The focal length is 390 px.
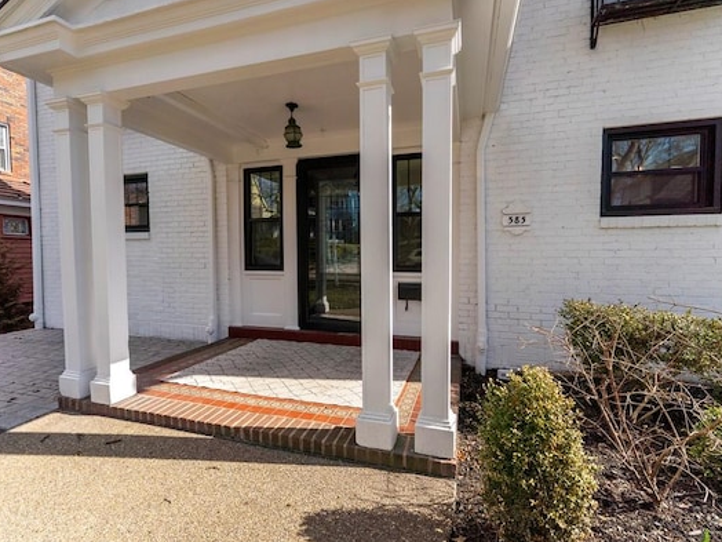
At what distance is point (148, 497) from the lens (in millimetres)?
2225

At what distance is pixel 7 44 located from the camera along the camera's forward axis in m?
3.03

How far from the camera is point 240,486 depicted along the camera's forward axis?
2319 millimetres

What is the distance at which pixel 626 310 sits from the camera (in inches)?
139

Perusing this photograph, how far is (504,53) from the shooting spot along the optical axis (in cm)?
302

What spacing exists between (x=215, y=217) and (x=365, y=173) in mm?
3828

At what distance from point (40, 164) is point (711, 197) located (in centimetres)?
939

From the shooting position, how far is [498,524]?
1826 mm

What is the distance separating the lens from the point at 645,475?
2205 millimetres

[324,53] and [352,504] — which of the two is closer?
[352,504]

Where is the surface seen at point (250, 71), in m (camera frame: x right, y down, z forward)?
(-0.81, -1.46, 2.79)

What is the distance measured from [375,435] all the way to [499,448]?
0.96 m

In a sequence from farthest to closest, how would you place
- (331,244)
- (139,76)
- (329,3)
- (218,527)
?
(331,244)
(139,76)
(329,3)
(218,527)

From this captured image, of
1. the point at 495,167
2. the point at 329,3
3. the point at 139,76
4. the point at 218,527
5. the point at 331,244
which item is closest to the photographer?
the point at 218,527

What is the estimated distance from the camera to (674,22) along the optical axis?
3.76 meters

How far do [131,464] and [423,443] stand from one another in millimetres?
1918

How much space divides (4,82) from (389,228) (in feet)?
39.1

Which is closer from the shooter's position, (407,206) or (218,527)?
(218,527)

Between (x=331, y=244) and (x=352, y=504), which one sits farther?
(x=331, y=244)

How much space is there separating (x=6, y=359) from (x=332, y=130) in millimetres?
5136

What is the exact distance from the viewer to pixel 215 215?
5628 mm

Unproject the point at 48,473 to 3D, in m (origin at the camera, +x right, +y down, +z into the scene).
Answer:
(-1.98, 1.28, 2.45)

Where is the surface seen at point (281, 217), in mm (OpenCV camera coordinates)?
(-1123, -765, 5456)
